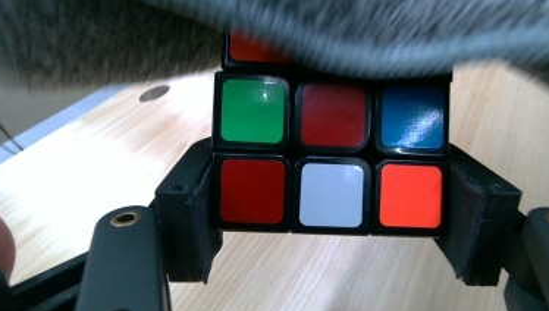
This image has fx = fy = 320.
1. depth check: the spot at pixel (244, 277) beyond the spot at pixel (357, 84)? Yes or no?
yes
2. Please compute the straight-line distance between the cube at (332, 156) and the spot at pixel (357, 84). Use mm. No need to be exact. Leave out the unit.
21
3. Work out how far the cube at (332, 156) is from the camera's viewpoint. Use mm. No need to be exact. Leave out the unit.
84
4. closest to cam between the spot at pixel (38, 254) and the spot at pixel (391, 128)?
spot at pixel (391, 128)
